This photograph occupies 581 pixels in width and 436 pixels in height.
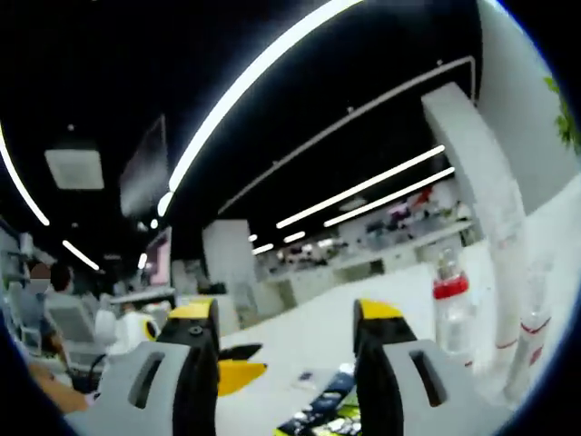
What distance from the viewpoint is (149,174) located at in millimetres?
639

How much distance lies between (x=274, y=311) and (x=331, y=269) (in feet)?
4.966

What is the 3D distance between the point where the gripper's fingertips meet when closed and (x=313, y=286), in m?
2.798

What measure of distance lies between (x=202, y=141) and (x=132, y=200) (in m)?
1.609

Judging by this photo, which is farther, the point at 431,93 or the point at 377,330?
the point at 431,93

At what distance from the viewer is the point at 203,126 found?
187.1cm

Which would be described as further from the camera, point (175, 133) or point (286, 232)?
point (286, 232)

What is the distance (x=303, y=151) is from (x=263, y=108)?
1.071 metres

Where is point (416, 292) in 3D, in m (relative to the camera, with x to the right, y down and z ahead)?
(0.366, 0.215, 0.432)

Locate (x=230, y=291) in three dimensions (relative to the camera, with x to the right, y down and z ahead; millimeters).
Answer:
(-1264, 1605, 3867)

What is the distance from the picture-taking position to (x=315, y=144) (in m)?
3.111

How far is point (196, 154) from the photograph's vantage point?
2.298 m

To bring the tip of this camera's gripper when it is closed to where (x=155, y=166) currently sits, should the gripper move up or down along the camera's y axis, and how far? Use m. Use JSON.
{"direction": "up", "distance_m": 0.257}

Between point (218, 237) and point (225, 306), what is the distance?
2.790 m

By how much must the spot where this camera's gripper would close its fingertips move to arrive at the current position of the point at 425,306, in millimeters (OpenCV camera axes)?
(300, 147, 194)

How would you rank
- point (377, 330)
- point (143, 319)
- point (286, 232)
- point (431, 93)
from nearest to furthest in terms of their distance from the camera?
point (377, 330) → point (143, 319) → point (431, 93) → point (286, 232)

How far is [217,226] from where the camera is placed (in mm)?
4590

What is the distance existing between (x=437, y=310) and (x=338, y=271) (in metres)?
2.650

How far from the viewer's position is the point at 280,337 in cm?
44.6

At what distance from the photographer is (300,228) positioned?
5319mm

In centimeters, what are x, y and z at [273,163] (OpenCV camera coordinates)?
(-25.1, -93.6, 327.9)

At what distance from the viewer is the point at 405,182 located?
4.125 m

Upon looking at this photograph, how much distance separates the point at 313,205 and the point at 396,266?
10.373ft

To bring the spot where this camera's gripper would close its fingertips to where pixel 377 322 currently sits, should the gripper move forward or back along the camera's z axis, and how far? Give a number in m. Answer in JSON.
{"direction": "back", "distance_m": 0.054}

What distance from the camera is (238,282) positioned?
400.7 cm

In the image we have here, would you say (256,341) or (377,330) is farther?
(256,341)

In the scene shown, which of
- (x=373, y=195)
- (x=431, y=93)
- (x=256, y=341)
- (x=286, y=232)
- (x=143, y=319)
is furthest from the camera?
(x=286, y=232)
